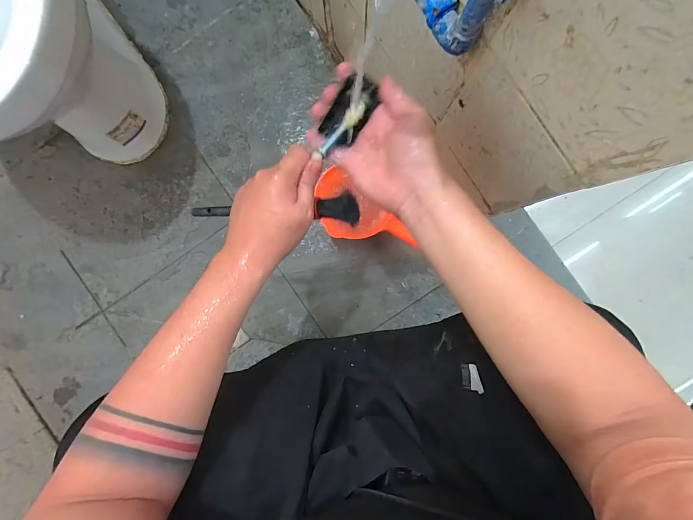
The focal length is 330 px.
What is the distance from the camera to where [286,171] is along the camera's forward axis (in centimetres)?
34.4

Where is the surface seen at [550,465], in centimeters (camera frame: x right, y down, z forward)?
(18.7, 18.8, 29.9)

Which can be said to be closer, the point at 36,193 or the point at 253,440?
the point at 253,440

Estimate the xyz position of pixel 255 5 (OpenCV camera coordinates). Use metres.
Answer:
(-0.209, -0.585, 0.752)

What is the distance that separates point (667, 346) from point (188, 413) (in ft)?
3.739

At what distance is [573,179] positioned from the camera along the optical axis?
0.325 metres

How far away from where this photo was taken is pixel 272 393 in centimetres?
47.0

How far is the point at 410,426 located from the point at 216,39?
35.02 inches

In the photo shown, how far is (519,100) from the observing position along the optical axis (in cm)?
32.8

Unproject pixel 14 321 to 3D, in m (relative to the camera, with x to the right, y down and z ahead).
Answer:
(-0.792, 0.147, 0.779)

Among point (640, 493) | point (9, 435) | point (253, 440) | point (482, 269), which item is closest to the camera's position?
point (640, 493)

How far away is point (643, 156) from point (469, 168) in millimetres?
267

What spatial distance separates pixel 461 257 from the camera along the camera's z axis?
299 mm

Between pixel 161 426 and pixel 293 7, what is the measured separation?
85.8 cm

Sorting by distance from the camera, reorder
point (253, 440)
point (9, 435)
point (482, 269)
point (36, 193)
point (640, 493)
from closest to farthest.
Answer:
1. point (640, 493)
2. point (482, 269)
3. point (253, 440)
4. point (9, 435)
5. point (36, 193)

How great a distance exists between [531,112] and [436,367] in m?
0.333

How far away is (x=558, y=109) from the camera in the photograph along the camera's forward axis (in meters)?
0.291

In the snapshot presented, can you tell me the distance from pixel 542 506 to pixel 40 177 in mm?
1095

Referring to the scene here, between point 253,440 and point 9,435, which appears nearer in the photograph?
point 253,440

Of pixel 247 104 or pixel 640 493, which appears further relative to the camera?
pixel 247 104

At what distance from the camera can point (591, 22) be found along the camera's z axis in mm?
225

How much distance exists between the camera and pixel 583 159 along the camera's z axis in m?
0.299

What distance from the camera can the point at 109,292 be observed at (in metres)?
0.779
